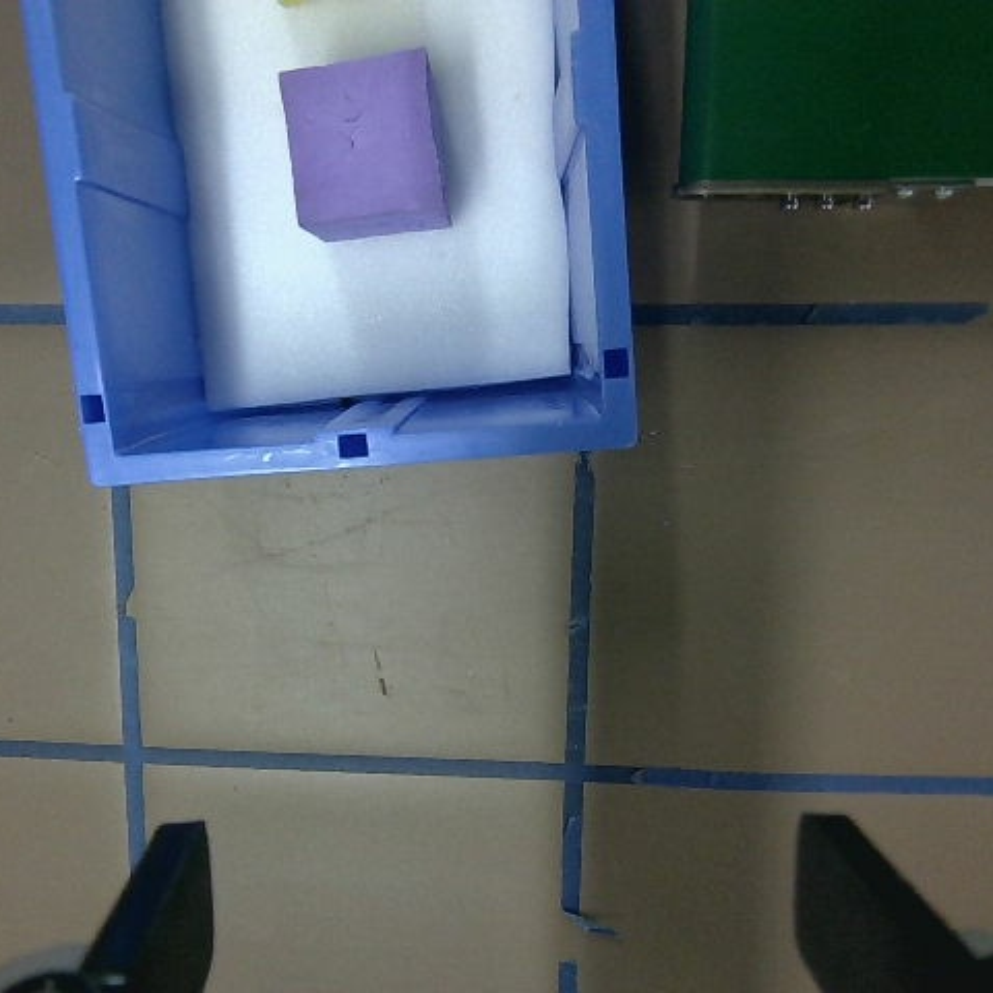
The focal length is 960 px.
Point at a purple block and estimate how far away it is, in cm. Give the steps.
Location: (363, 118)
Opposite edges: (353, 62), (377, 234)
Span in pixels = sqrt((377 - 353)**2 + (234 - 62)**2) = 174 px
Physical span ~ 6.6 cm
Depth = focal length * physical span / span in pixels = 960 * 6.6 / 174 = 36.4 cm
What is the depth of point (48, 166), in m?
0.342
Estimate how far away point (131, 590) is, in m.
0.519
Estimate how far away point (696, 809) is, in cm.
50.9
